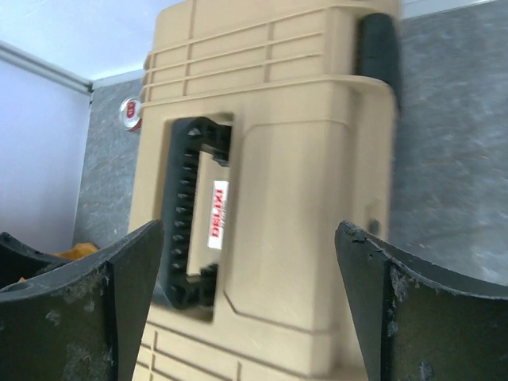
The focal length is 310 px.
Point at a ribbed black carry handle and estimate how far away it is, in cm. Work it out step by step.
Pixel: (194, 135)
Edges: (182, 309), (202, 116)
Span in pixels = √((202 - 182)² + (309 - 116)²) = 194 px
Actual span ≈ 14.0 cm
Distance = focal length × actual span / span in pixels = 310 × 14.0 / 194 = 22.4 cm
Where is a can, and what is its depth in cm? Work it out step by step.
Pixel: (131, 106)
Edges: (130, 98), (130, 131)
Span in pixels = 131 - 98 = 33 px
Actual span ≈ 5.1 cm
Distance = focal length × actual span / span in pixels = 310 × 5.1 / 33 = 47.9 cm
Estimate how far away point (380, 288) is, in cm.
9.9
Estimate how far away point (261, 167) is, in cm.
23.6
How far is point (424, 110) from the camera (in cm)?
38.1
